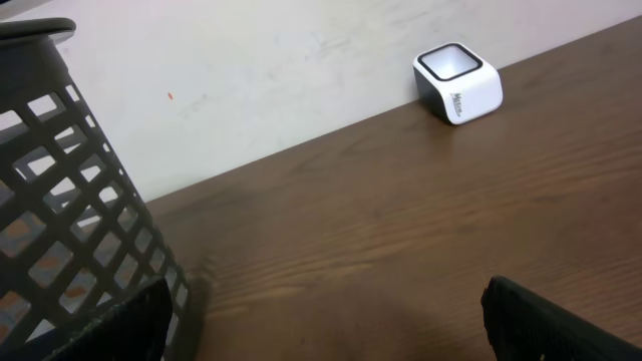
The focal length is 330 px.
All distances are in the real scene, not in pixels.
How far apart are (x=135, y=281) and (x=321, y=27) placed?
0.445 m

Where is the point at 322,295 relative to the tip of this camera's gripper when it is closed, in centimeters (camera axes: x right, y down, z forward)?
(0.0, 7.4, 21.1)

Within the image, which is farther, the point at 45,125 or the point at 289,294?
the point at 289,294

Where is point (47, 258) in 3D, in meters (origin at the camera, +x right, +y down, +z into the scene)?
(-0.159, 0.044, 0.186)

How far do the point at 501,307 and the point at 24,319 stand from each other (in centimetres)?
22.0

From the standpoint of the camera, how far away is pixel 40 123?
0.202 metres

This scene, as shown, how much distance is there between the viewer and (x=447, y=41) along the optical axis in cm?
55.7

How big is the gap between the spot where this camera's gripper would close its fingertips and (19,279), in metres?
0.175

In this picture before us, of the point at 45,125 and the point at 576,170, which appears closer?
the point at 45,125

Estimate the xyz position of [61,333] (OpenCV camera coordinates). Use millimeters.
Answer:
(-52, 30, 64)

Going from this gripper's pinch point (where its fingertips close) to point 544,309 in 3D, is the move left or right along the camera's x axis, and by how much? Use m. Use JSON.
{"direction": "right", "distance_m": 0.050}

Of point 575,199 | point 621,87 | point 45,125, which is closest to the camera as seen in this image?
point 45,125

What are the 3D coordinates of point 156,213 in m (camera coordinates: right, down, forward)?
(-0.297, 0.057, 0.580)

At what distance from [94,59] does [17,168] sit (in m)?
0.401

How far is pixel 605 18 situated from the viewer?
1.893ft

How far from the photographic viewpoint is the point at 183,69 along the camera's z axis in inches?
20.59

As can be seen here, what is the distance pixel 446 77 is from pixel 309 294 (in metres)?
0.354

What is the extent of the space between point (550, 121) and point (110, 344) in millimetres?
489

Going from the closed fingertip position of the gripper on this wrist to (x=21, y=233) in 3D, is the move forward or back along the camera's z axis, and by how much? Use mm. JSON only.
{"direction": "forward", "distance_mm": 80}

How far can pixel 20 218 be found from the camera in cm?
17.8

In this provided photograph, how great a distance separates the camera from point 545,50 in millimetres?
590

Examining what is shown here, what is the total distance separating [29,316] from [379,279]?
0.245 metres

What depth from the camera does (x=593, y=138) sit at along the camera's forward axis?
1.168 feet

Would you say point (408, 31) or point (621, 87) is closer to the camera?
point (621, 87)

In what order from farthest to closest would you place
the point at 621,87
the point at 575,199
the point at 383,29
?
the point at 383,29, the point at 621,87, the point at 575,199

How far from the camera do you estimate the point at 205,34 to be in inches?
19.77

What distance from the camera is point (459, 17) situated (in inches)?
21.30
